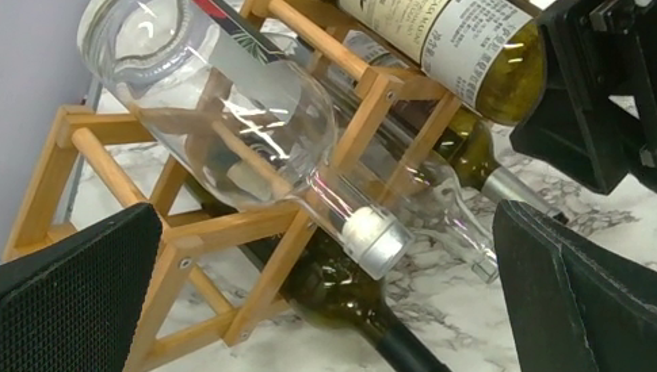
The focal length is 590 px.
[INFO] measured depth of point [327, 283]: 44 centimeters
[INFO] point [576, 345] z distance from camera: 10 centimeters
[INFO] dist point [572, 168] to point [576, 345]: 23 centimeters
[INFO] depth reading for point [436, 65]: 36 centimeters
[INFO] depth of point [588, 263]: 10 centimeters
